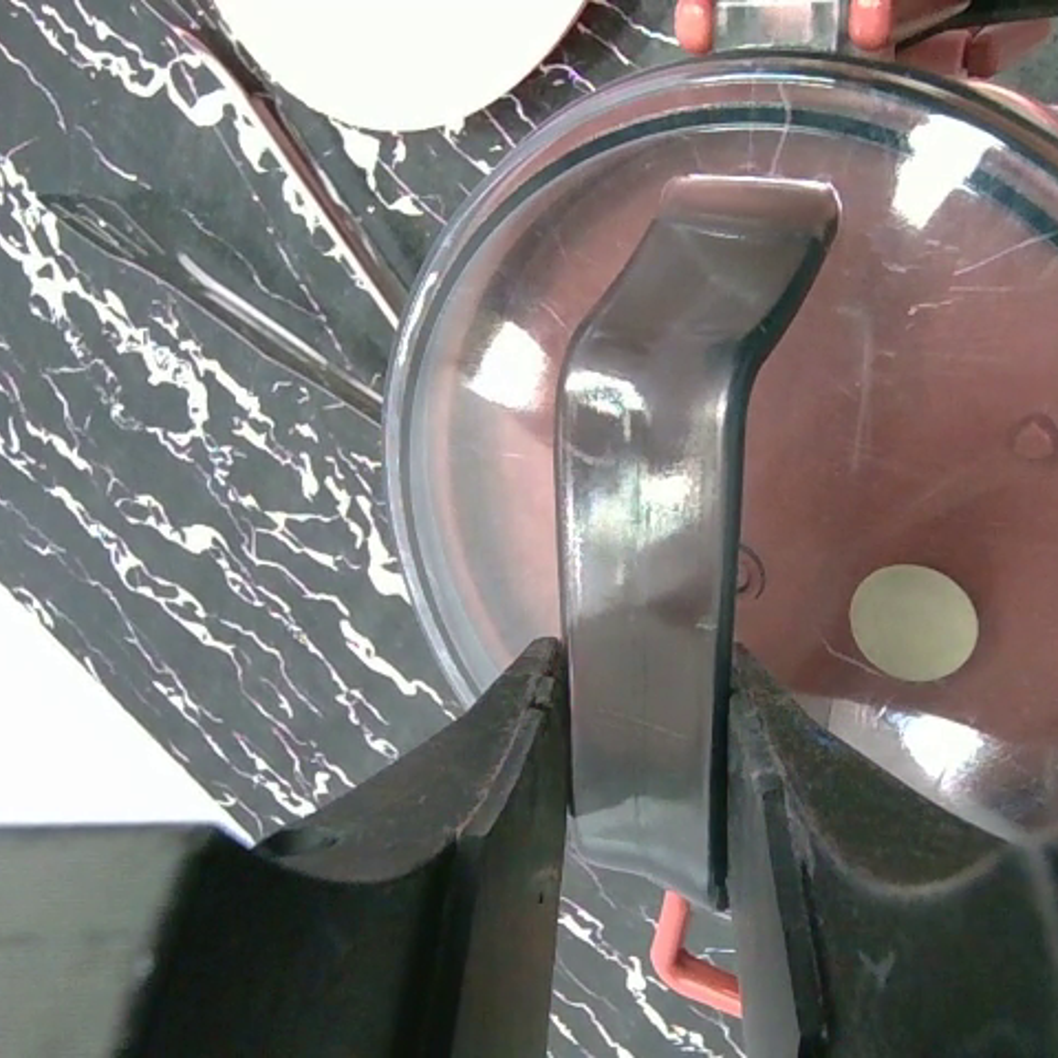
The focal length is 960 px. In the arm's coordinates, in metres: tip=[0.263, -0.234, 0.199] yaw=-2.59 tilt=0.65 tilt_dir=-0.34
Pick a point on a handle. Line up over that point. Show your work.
Handle: at (679, 331)
Going straight down, the gripper lands at: (909, 392)
Offset right in the image ≈ 0.014 m (as if seen from straight overhead; perspective puts the point's pixel left of the landing spot)
Offset up in the image ≈ 0.053 m
Image right, in the arm's axes = (cos(yaw), sin(yaw)) = (cos(-2.59), sin(-2.59)) = (-0.852, -0.524)
Image up, in the arm's axes = (-sin(yaw), cos(yaw)) = (0.524, -0.852)
Move = offset right × image right + offset up × image up = 0.014 × (-0.852, -0.524) + 0.053 × (0.524, -0.852) = (0.016, -0.052) m
New position = tip + move = (0.263, -0.234) + (0.016, -0.052) = (0.279, -0.286) m
Length of the move = √(0.016² + (-0.052)²) = 0.054 m
Lined up already (within 0.02 m)? 0.054 ≥ 0.02, so no
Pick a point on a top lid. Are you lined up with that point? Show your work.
Top lid: at (1010, 435)
Going straight down, the gripper lands at: (909, 392)
Offset right in the image ≈ 0.048 m
Offset up in the image ≈ 0.035 m (as if seen from straight overhead; perspective puts the point's pixel below the landing spot)
Image right, in the arm's axes = (cos(yaw), sin(yaw)) = (cos(-2.59), sin(-2.59)) = (-0.852, -0.524)
Image up, in the arm's axes = (-sin(yaw), cos(yaw)) = (0.524, -0.852)
Move = offset right × image right + offset up × image up = 0.048 × (-0.852, -0.524) + 0.035 × (0.524, -0.852) = (-0.023, -0.055) m
New position = tip + move = (0.263, -0.234) + (-0.023, -0.055) = (0.240, -0.289) m
Length of the move = √((-0.023)² + (-0.055)²) = 0.060 m
Lined up (within 0.02 m)? 0.060 ≥ 0.02, so no
